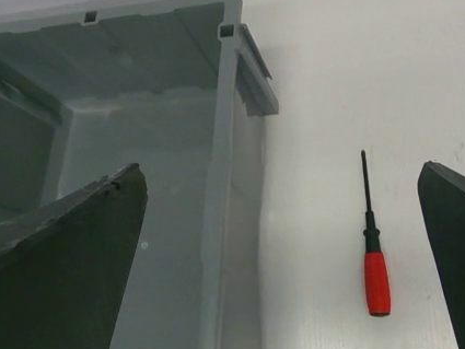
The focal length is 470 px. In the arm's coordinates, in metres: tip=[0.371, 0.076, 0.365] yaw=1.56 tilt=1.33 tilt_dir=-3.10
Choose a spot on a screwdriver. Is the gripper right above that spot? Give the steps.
Screwdriver: at (374, 264)
Spot straight below the gripper: (358, 278)
Gap right in the image ≈ 0.017 m
Gap up in the image ≈ 0.010 m
Image right, in the arm's axes = (cos(yaw), sin(yaw)) = (cos(1.56), sin(1.56)) = (0.011, 1.000)
Image up, in the arm's axes = (-sin(yaw), cos(yaw)) = (-1.000, 0.011)
Move = gap right · image right + gap up · image up = 0.017 · (0.011, 1.000) + 0.010 · (-1.000, 0.011) = (-0.010, 0.017) m
New position = tip + move = (0.371, 0.076) + (-0.010, 0.017) = (0.361, 0.093) m
Distance to move = √((-0.010)² + 0.017²) = 0.01972 m
Lined up (within 0.02 m)? 0.01972 < 0.02, so yes
